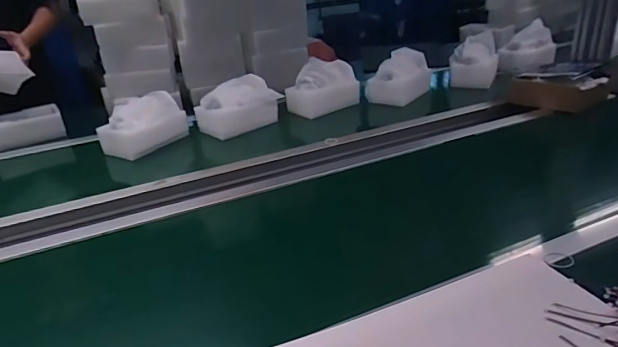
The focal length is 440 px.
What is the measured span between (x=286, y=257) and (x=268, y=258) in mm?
83

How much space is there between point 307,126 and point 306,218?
21.55 inches

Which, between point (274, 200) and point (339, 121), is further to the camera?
point (274, 200)

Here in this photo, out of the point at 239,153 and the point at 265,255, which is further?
the point at 265,255

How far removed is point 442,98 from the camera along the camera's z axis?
141.7 centimetres

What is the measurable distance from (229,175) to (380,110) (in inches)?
22.68

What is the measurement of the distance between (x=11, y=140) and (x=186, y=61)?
55.4cm

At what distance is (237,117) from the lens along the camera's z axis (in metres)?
1.208

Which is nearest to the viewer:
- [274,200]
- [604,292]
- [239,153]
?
[604,292]

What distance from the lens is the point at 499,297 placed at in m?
0.579

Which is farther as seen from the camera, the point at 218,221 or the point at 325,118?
the point at 218,221

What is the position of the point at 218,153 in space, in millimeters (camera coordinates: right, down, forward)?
(-259, -56, 1261)

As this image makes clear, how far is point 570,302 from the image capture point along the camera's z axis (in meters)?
0.568

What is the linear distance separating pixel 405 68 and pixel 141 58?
822 mm

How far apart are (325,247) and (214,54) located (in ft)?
2.818

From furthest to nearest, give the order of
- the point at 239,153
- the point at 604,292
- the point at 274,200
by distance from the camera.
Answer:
the point at 274,200
the point at 239,153
the point at 604,292

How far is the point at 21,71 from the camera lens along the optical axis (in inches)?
50.36

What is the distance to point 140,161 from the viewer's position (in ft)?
3.873

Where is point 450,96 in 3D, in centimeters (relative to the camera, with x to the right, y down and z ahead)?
(45.3, -24.4, 140.7)

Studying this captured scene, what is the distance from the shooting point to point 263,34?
145.4 cm

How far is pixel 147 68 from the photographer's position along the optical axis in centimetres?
139.6

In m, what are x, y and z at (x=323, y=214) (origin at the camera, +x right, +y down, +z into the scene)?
(0.057, 0.159, 1.721)

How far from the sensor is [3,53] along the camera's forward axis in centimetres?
124.7
